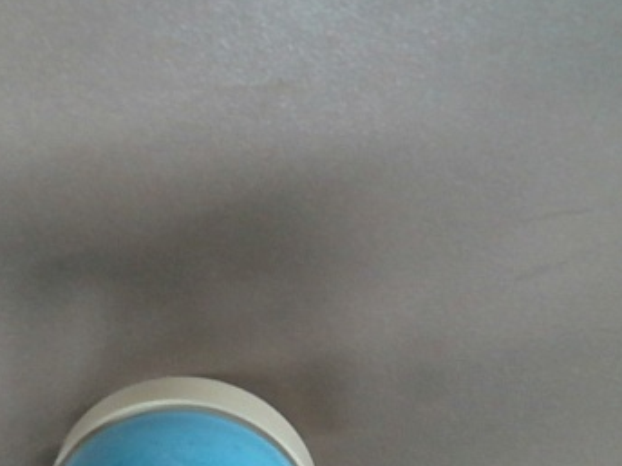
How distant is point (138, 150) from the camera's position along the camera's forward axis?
0.145 meters

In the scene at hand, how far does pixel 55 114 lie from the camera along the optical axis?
14.2cm

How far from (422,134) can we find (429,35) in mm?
20

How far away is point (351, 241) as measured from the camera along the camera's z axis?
153mm

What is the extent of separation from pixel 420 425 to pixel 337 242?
4.7 centimetres

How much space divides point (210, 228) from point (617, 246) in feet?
0.286

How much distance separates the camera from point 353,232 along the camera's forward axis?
0.501 feet

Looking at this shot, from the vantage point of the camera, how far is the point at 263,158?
14.8 centimetres

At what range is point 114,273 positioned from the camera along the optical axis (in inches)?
5.86

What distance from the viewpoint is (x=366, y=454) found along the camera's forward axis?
161 millimetres

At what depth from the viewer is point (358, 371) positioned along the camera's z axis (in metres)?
0.158

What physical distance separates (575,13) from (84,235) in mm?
111

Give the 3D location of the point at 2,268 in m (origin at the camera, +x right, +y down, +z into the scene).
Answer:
(-0.067, 0.008, 0.146)

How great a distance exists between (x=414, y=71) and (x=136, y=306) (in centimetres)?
7.7

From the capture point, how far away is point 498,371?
0.161 m

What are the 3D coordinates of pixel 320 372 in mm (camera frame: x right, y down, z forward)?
(2, 31, 157)

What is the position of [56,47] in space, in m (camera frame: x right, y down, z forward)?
(-0.052, -0.038, 0.140)
